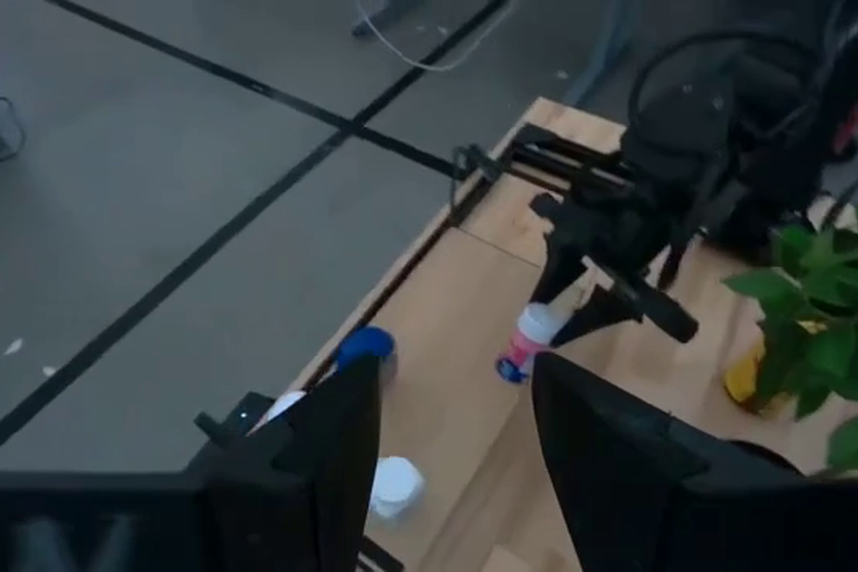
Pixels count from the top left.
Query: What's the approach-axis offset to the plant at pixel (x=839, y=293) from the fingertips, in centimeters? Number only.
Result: 14.7
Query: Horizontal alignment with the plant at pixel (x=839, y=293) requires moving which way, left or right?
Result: right
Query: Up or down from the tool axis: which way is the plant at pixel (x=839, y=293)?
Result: down
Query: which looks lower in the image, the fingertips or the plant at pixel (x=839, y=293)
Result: the fingertips
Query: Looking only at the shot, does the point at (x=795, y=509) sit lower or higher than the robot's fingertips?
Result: lower
